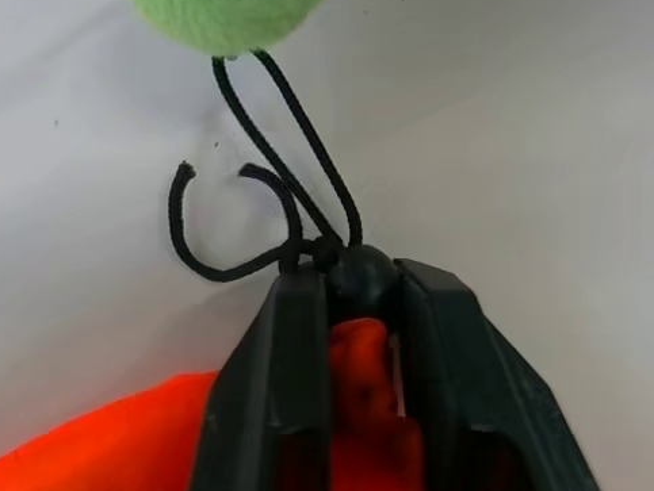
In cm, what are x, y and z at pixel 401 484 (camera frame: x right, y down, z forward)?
(0.9, 3.1, 6.9)

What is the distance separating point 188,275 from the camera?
0.340 ft

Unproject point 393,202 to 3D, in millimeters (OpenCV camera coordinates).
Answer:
(13, -9, 105)

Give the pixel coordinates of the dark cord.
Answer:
(263, 142)

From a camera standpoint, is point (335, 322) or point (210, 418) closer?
point (210, 418)

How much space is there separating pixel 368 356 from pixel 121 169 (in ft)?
0.216

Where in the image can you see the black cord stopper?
(359, 277)

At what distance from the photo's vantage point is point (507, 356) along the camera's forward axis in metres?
0.069

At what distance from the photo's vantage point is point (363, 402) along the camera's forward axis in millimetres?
76

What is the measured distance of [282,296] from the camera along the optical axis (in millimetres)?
80

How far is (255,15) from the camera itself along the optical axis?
0.081 meters

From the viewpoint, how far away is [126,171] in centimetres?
11.0

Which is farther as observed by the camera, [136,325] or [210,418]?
[136,325]

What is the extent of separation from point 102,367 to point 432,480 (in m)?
0.063

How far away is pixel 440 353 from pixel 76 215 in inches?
3.10

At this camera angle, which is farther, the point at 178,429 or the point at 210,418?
the point at 178,429

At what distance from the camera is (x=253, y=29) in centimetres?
8.3

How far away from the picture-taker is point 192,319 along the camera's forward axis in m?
0.101

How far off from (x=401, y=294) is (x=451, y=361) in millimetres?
25
